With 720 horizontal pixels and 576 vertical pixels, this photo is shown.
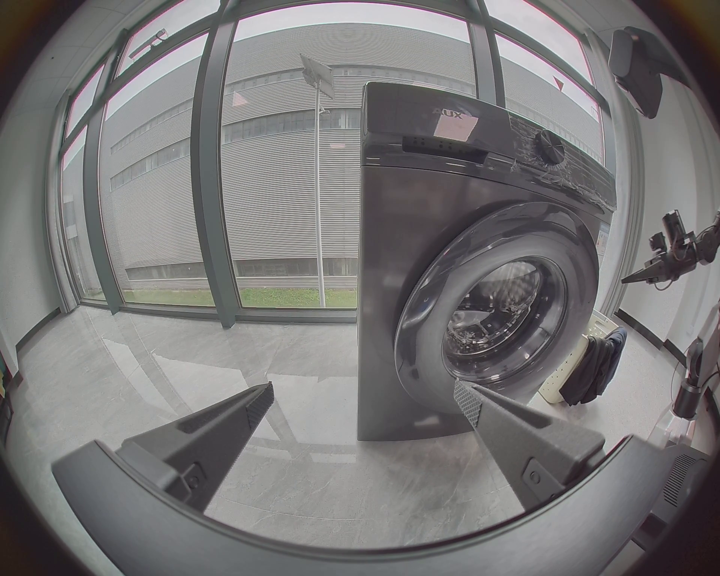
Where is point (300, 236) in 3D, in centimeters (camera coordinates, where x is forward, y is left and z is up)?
(99.0, 31.0, 27.4)

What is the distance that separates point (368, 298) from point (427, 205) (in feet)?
0.524

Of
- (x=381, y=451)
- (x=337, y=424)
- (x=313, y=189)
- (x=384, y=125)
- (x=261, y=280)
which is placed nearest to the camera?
(x=384, y=125)

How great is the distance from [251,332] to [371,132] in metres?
1.135

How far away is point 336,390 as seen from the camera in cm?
71.0

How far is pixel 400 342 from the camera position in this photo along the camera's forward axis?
295 mm

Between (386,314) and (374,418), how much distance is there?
1.058ft

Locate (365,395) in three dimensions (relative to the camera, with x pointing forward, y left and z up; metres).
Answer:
(0.399, -0.013, -0.238)

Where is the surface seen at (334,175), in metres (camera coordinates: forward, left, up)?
(0.865, 0.121, 0.548)

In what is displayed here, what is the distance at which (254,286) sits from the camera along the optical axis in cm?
110.9

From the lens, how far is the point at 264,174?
84.6 cm

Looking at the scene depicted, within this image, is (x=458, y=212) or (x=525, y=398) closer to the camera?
(x=458, y=212)

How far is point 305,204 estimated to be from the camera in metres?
0.924

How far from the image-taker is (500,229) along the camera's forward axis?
22.3 cm

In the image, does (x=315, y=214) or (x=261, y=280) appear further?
(x=261, y=280)

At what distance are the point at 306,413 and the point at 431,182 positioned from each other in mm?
752

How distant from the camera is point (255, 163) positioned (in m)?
0.819

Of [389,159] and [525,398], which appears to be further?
[525,398]

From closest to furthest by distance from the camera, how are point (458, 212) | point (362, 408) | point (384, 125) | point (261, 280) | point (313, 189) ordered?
point (384, 125), point (458, 212), point (362, 408), point (313, 189), point (261, 280)

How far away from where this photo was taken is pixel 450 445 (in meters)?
0.487

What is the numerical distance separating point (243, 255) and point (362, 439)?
1074 mm

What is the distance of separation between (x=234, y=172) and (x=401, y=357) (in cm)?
115.5

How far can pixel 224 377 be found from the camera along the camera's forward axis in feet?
2.328
